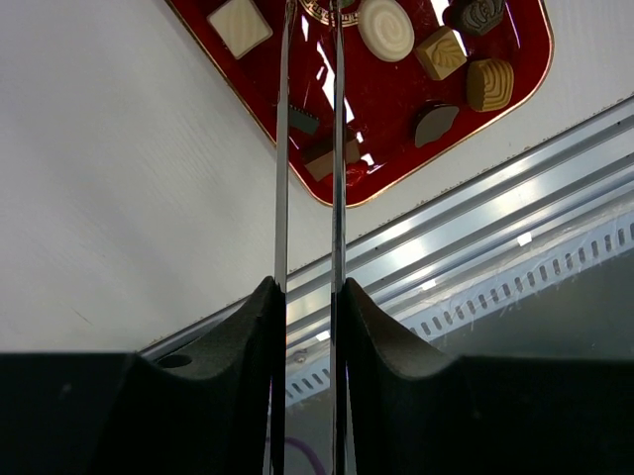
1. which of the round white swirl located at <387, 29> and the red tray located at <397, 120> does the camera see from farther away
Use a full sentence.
Of the round white swirl located at <387, 29> and the red tray located at <397, 120>, the more distant from the viewpoint is the red tray.
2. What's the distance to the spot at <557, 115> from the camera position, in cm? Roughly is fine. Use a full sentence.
In this image, the depth of the spot at <557, 115> is roughly 26 centimeters.
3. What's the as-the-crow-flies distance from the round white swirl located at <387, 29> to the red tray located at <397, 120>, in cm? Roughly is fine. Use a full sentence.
Taking depth into account, the round white swirl located at <387, 29> and the red tray located at <397, 120> are 6 centimeters apart.
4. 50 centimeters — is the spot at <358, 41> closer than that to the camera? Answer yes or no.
yes
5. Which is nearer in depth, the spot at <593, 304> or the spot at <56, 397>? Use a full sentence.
Comparing the spot at <593, 304> and the spot at <56, 397>, the smaller distance from the camera belongs to the spot at <56, 397>.
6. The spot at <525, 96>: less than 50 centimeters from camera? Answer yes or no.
yes
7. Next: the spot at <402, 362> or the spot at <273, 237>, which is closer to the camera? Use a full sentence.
Between the spot at <402, 362> and the spot at <273, 237>, the one closer to the camera is the spot at <402, 362>.
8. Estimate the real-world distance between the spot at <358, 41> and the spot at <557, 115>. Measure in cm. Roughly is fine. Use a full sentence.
The 3D distance between the spot at <358, 41> and the spot at <557, 115> comes to 15 centimeters.
